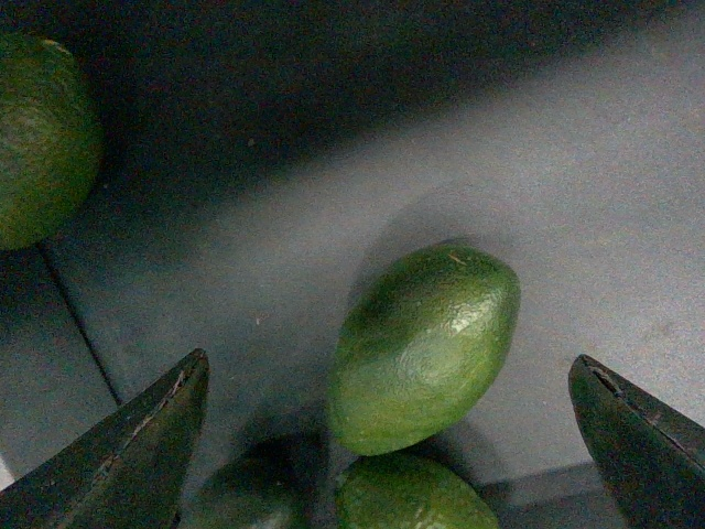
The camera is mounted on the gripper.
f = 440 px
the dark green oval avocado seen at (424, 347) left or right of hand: right
